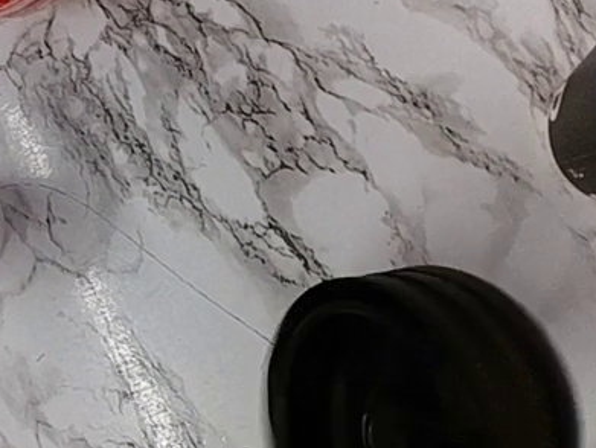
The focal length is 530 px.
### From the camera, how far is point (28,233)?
275 millimeters

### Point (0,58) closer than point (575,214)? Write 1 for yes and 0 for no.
0

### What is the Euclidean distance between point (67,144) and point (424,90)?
194 millimeters

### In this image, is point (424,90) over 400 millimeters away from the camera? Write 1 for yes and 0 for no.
0

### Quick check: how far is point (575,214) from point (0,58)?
341 millimeters

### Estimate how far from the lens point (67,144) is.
272 millimeters

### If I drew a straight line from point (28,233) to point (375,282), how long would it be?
196 millimeters

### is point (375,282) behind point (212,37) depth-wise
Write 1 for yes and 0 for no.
0

